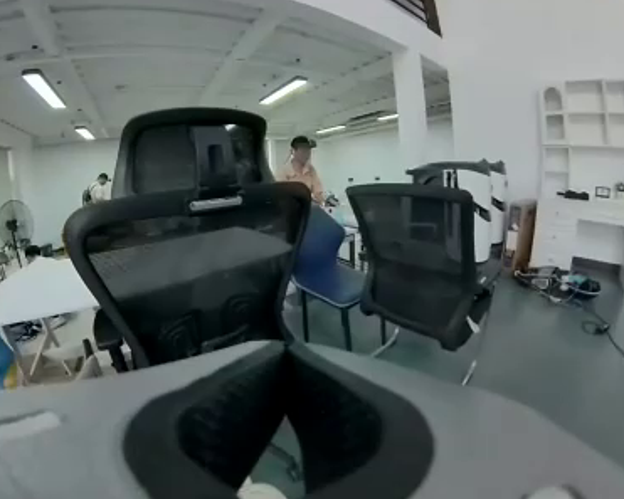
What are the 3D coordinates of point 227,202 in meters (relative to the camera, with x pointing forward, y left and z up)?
(0.422, 0.147, 0.081)

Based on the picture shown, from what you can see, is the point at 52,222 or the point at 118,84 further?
the point at 52,222

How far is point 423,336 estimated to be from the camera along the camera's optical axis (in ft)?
5.154

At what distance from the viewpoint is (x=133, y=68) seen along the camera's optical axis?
219.4 cm

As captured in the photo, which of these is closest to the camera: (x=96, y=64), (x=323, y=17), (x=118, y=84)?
(x=323, y=17)

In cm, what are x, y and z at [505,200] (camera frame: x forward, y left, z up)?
(235.1, -207.5, 46.0)

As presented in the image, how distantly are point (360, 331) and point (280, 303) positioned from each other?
3.756ft

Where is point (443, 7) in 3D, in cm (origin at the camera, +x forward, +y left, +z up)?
(234.3, -189.5, 318.9)

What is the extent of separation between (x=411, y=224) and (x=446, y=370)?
93.4 centimetres

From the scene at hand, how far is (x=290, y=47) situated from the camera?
2.472m

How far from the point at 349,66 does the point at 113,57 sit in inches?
123.85

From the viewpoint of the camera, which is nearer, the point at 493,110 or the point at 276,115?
the point at 493,110

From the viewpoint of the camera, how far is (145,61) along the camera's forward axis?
213.2 cm

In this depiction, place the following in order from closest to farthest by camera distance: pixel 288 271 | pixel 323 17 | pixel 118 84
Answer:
pixel 288 271 < pixel 323 17 < pixel 118 84

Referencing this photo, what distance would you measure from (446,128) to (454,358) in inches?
184.13

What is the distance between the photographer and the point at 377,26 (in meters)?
1.857

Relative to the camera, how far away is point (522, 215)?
6.961ft

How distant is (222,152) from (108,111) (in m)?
5.061

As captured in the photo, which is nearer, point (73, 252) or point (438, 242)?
point (73, 252)

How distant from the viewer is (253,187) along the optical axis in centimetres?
46.4

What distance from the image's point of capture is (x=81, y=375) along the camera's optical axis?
43.0cm

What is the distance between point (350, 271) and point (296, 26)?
2496mm

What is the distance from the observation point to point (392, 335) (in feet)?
5.160
